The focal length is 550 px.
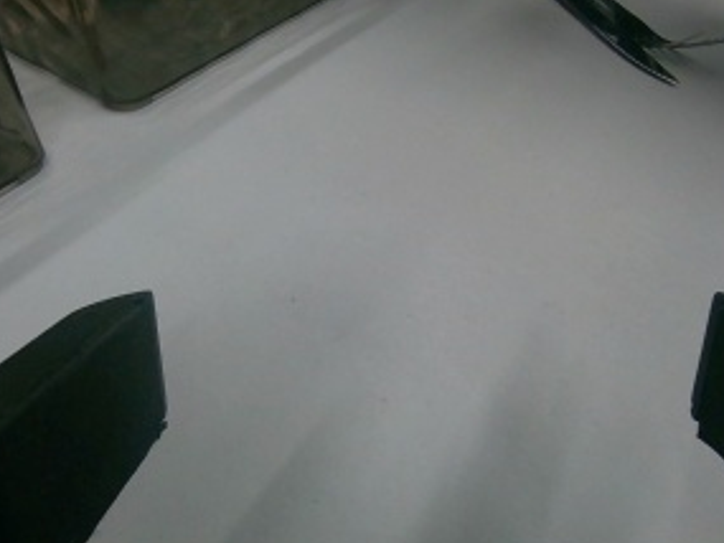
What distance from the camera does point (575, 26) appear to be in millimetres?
294

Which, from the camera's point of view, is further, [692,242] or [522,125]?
[522,125]

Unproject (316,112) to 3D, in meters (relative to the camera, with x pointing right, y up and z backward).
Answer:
(-0.018, 0.063, -0.220)

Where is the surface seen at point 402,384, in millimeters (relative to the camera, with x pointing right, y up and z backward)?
(11, -30, -148)

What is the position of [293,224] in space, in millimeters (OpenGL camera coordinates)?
(-22, 15, -181)

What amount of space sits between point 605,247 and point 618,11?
189 millimetres

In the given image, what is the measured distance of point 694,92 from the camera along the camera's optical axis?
264mm

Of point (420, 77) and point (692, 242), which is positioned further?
point (420, 77)

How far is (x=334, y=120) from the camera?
0.22 meters

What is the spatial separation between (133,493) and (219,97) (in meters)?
0.15

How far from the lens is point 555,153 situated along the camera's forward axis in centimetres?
22.1

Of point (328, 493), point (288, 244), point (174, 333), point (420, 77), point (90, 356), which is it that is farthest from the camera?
point (420, 77)

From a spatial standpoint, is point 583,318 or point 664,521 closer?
point 664,521

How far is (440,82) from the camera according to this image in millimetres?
245

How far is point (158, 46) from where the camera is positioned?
0.20 metres

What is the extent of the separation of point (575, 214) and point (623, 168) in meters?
0.04

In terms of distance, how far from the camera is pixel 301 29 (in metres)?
0.26

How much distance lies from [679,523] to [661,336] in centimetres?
5.7

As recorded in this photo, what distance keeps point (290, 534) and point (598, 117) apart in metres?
0.21

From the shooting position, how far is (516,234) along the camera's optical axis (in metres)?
0.19

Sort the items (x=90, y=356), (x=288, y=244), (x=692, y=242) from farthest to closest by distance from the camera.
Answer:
(x=692, y=242), (x=288, y=244), (x=90, y=356)

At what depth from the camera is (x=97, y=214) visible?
175mm

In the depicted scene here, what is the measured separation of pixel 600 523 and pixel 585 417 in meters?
0.03
